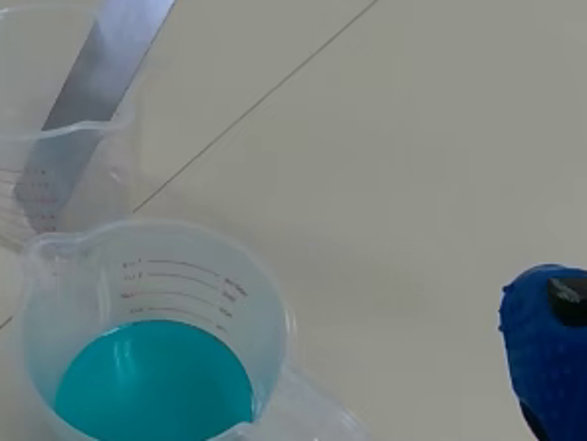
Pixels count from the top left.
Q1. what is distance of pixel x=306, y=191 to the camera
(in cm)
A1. 42.3 cm

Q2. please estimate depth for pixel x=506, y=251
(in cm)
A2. 41.4 cm

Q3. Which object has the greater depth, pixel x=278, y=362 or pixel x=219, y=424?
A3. Pixel x=219, y=424

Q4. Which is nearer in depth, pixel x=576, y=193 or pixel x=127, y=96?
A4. Pixel x=127, y=96

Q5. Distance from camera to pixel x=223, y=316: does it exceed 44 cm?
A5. No

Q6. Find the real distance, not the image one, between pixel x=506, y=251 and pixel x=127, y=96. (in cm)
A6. 21.1 cm

